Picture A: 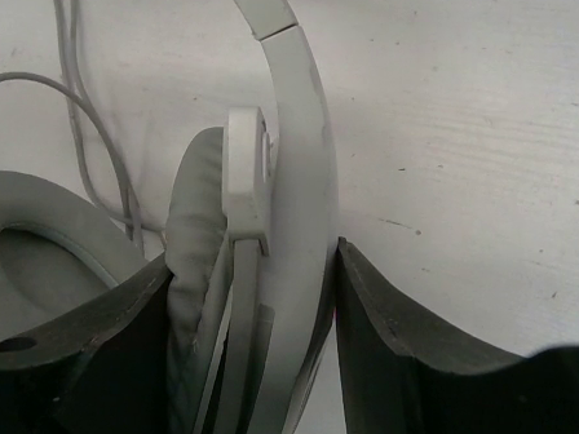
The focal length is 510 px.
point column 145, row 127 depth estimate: 32.1 centimetres
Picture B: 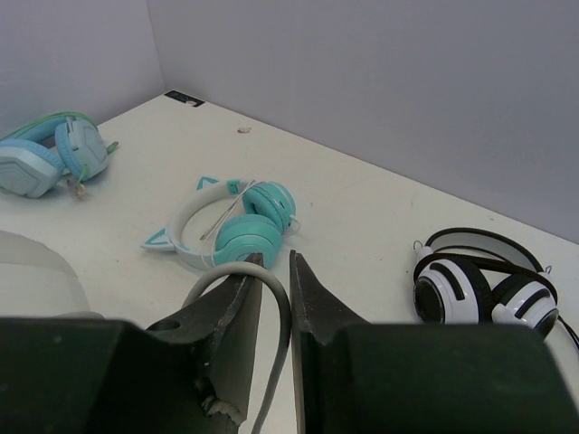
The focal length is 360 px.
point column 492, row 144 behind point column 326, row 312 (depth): 46.5 centimetres
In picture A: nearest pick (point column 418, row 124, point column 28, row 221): Point column 28, row 221
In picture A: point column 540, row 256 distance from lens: 23.6 centimetres
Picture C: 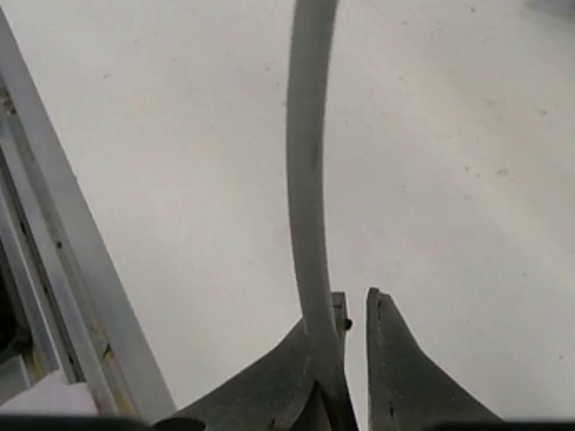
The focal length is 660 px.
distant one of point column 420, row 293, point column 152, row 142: Point column 152, row 142
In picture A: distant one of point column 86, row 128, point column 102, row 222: Point column 86, row 128
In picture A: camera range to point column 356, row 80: 27.0 centimetres
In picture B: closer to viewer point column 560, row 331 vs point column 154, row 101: Point column 560, row 331
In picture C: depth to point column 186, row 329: 34.6 centimetres
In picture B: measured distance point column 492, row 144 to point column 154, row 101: 72.0 centimetres
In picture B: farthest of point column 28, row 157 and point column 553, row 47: Point column 28, row 157
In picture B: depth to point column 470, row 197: 62.0 centimetres
